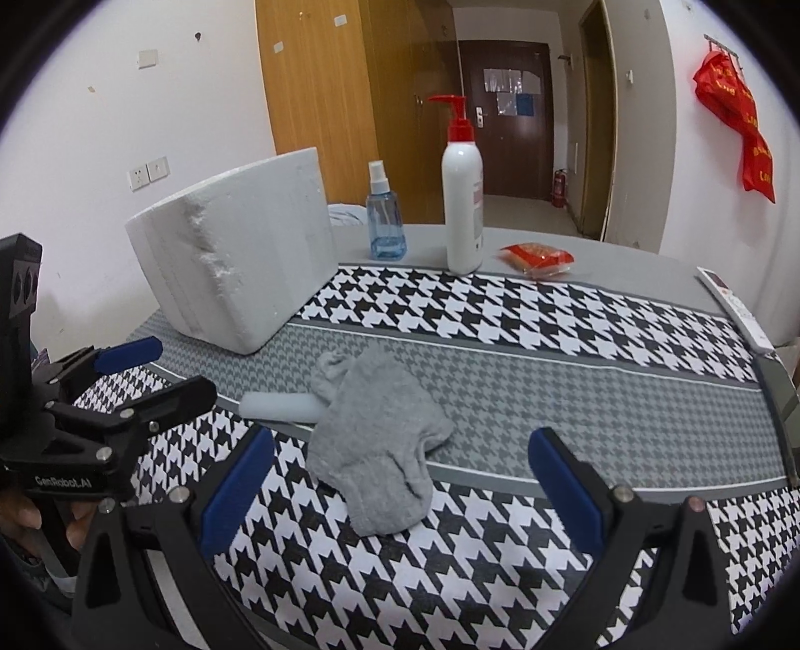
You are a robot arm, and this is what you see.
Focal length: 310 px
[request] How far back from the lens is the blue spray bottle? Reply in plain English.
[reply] The camera is 14.7 inches from the blue spray bottle.
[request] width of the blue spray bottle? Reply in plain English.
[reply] I'd put it at 1.5 inches.
